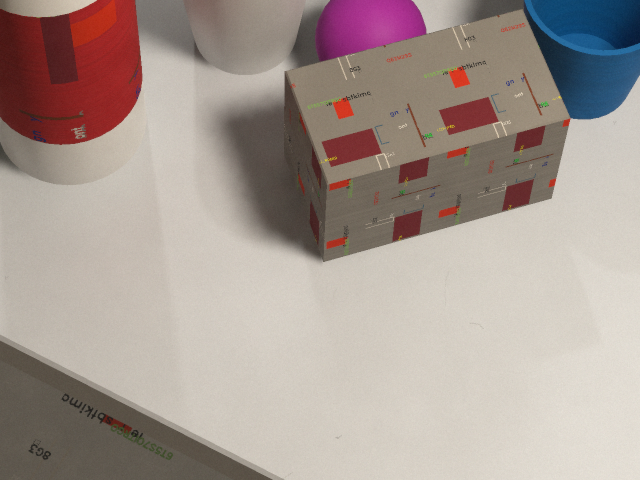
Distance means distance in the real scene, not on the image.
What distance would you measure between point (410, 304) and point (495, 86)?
11.6cm

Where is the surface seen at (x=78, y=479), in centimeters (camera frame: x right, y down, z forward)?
(-21.8, 21.6, 193.2)

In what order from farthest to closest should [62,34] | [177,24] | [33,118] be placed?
[177,24] > [33,118] > [62,34]

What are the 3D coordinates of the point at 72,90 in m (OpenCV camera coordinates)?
(-0.115, -0.070, 0.999)

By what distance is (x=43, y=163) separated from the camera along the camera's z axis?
106.0cm

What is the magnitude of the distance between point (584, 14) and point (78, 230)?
0.28 m

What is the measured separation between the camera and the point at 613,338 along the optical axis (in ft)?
3.42

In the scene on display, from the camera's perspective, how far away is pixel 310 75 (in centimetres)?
101.6

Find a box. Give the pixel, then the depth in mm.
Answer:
(423, 134), 1002 mm

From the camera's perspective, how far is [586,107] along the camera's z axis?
1085 mm

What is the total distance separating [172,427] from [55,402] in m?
0.97

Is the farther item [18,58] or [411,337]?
[411,337]

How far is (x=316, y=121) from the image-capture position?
1004 millimetres

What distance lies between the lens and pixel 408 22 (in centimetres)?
106.6

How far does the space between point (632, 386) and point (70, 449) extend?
1.00m

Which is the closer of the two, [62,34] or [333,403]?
[62,34]

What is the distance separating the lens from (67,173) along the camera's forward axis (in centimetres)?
106.6

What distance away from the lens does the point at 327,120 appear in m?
1.00
